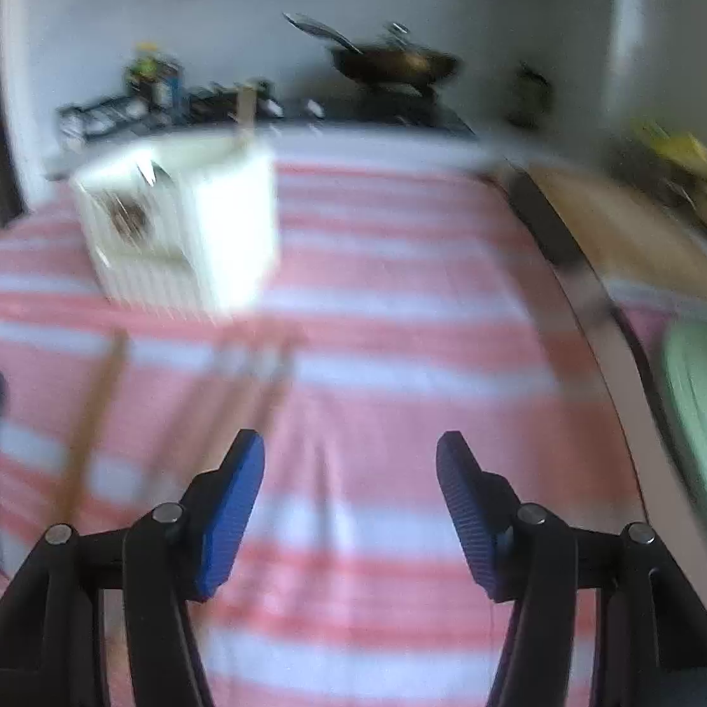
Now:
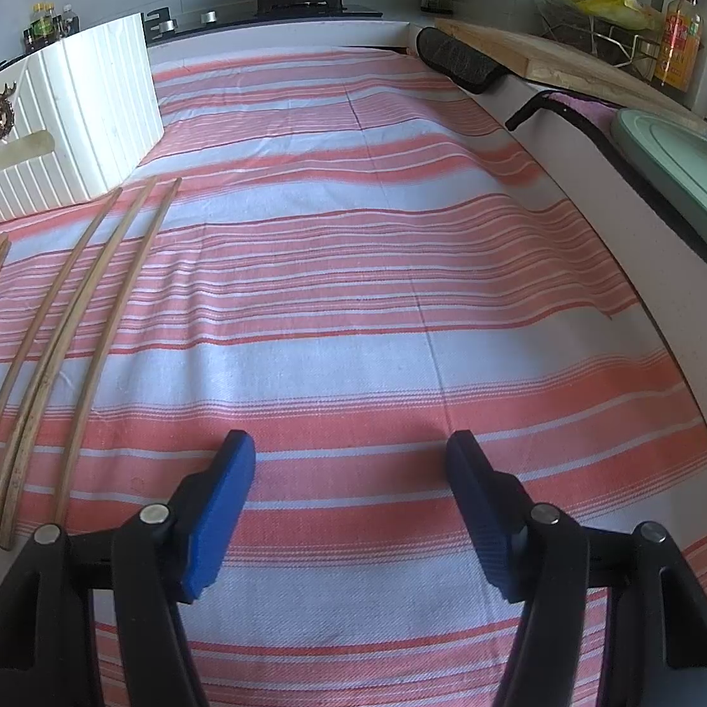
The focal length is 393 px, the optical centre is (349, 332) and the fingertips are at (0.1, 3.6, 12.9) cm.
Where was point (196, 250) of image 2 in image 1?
[322, 416]
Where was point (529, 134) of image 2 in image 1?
[591, 328]
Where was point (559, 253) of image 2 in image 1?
[593, 454]
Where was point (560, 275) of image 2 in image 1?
[588, 474]
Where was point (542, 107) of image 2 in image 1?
[607, 313]
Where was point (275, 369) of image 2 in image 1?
[382, 532]
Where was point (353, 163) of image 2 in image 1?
[449, 346]
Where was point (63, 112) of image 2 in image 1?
[203, 249]
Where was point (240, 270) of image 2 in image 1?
[360, 445]
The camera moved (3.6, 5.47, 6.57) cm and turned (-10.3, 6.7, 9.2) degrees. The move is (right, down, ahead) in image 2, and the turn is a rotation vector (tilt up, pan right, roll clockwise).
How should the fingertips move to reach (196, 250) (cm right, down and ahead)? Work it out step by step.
Same point in image 1: (322, 416)
Lens distortion: too large to triangulate
Depth ~ 18.5 cm
Right of the camera ~ -7.7 cm
Down from the camera ~ -4.2 cm
Offset = (right, down, depth) - fingertips = (-7.7, -4.2, 18.5) - (0.1, 3.6, 12.9) = (-7.8, -7.8, 5.6) cm
Would the fingertips close on that exact spot? no
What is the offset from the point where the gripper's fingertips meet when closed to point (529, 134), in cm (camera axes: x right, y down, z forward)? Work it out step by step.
Same point in image 1: (591, 328)
Lens distortion: too large to triangulate
Depth ~ 22.7 cm
Right of the camera ~ 12.5 cm
Down from the camera ~ -13.8 cm
Offset = (right, down, depth) - fingertips = (12.5, -13.8, 22.7) - (0.1, 3.6, 12.9) = (12.4, -17.4, 9.8) cm
Would the fingertips close on that exact spot? no
